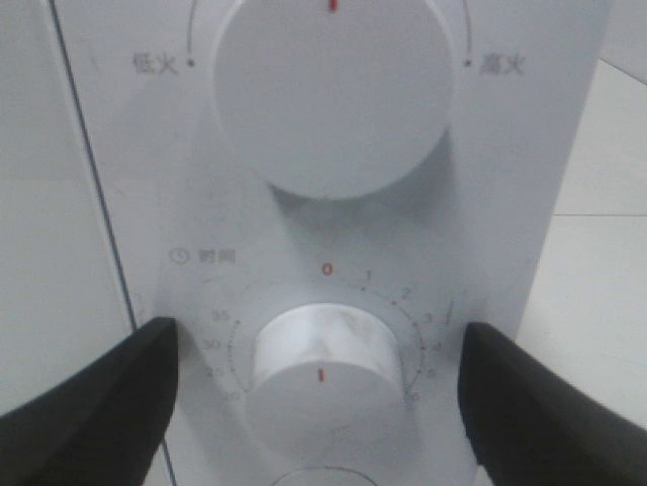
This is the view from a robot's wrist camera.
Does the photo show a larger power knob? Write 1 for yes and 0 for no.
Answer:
1
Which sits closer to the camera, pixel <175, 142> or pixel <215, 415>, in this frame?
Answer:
pixel <175, 142>
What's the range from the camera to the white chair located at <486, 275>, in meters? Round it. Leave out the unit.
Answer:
Not in frame.
